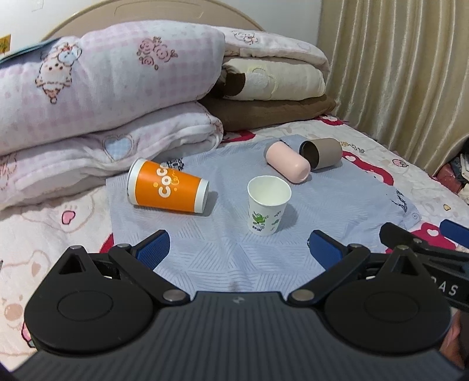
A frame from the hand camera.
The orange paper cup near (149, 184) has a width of 7.1 cm.
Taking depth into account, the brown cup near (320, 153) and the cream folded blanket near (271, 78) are 34.6 cm apart.
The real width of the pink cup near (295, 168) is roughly 6.0 cm.
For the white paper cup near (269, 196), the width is 5.5 cm.
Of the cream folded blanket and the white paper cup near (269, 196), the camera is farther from the cream folded blanket.
